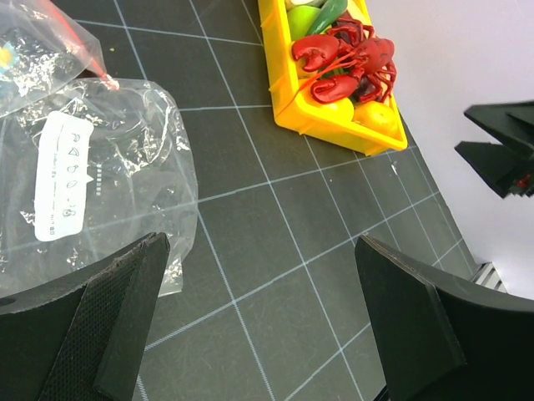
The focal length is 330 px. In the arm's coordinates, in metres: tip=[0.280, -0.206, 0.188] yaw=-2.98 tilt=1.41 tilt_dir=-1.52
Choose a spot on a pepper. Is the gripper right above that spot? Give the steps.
Pepper: pixel (336, 12)
Going straight down, the gripper lands at: (146, 305)
Offset right in the image: about 0.162 m
Offset up in the image: about 0.399 m
Image right, in the arm's axes = (cos(yaw), sin(yaw)) = (cos(-2.98), sin(-2.98)) = (-0.987, -0.161)
Image up, in the arm's axes = (-sin(yaw), cos(yaw)) = (0.161, -0.987)
Move = offset right * image right + offset up * image up = 0.162 * (-0.987, -0.161) + 0.399 * (0.161, -0.987) = (-0.096, -0.420) m
Goal = tip + move = (0.280, -0.206) + (-0.096, -0.420) = (0.184, -0.626) m
Length of the move = sqrt((-0.096)^2 + (-0.420)^2) = 0.431 m
Lined up (within 0.02 m)? 0.431 >= 0.02, so no
